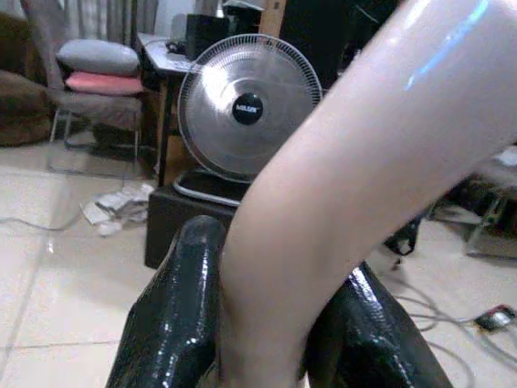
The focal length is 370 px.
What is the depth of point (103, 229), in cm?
140.5
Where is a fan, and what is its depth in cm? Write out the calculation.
Pixel: (252, 88)
Edges: (194, 155), (289, 44)
Span in pixels = sqrt((289 - 194)^2 + (155 - 44)^2) = 146 px
Physical span ≈ 41.8 cm
Distance from the camera = focal length * physical span / span in pixels = 370 * 41.8 / 146 = 105.9 cm
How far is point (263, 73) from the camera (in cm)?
107.0
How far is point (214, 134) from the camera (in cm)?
110.3
